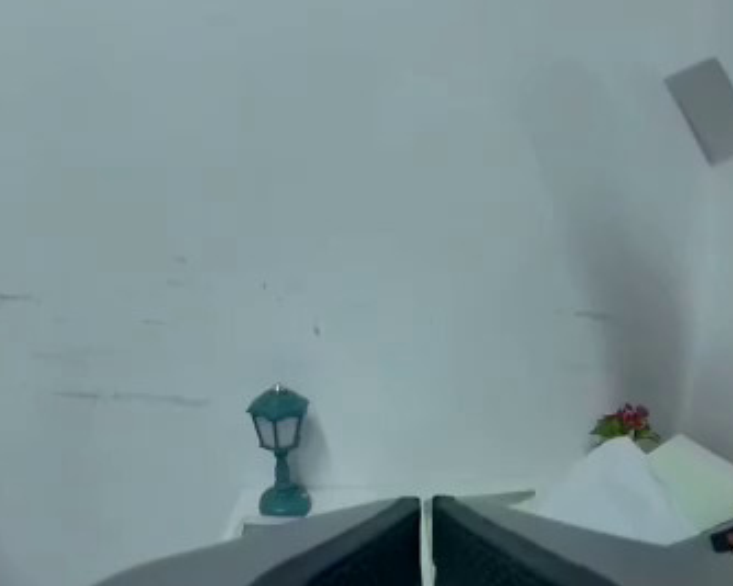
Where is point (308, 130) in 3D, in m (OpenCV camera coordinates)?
(-0.089, -0.239, 0.475)

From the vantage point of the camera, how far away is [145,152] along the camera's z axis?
45.5cm

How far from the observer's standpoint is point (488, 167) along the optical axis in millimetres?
497

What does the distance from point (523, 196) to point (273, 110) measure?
409 mm

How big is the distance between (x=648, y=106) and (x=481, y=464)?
2.719ft

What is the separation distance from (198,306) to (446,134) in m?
0.448

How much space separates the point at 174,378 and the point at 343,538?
479 millimetres

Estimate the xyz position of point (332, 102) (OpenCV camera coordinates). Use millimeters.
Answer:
(-56, -288, 478)

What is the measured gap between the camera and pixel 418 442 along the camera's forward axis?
484 mm

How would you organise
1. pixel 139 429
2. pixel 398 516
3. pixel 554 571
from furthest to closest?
pixel 139 429 > pixel 398 516 > pixel 554 571

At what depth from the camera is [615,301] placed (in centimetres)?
51.6

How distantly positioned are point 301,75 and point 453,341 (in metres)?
0.470

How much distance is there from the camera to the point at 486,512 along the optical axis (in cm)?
8.2

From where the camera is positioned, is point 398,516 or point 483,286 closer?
point 398,516

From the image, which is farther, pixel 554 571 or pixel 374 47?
pixel 374 47

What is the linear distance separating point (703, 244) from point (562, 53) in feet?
1.750

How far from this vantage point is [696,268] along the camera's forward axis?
538mm

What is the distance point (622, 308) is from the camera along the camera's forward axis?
1.698 feet

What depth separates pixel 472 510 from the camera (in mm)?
84

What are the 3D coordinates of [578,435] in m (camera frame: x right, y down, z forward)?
(0.397, 0.265, 0.507)

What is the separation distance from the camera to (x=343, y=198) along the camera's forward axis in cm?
47.9

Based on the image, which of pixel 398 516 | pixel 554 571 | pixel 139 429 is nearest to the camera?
pixel 554 571
